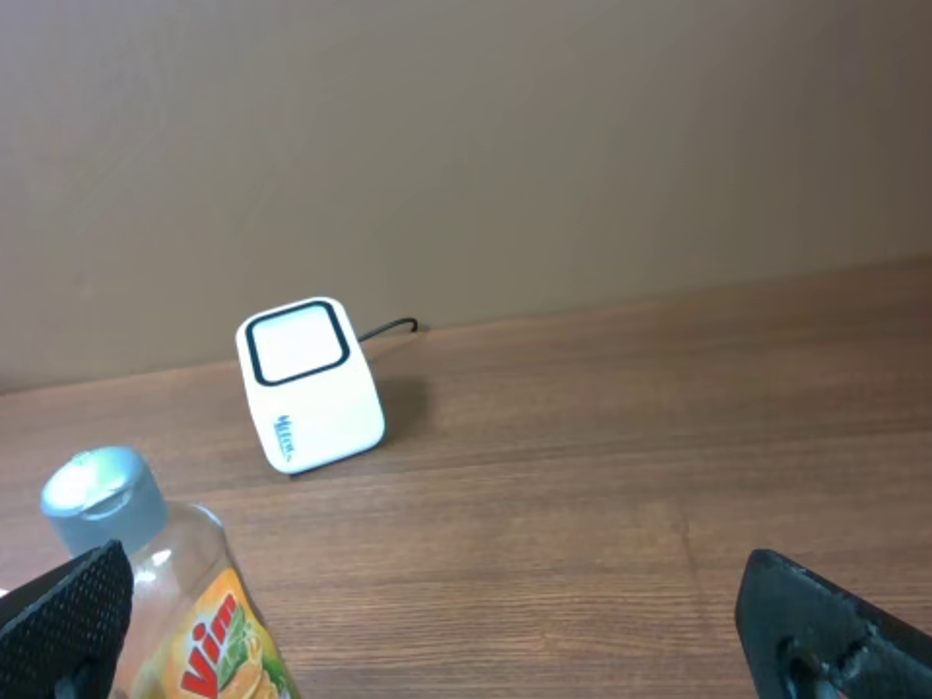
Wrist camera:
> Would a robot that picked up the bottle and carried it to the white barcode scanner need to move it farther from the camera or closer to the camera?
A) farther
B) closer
A
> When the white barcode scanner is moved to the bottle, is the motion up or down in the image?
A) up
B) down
B
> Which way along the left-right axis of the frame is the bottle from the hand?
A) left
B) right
A
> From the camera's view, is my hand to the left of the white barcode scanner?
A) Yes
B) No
B
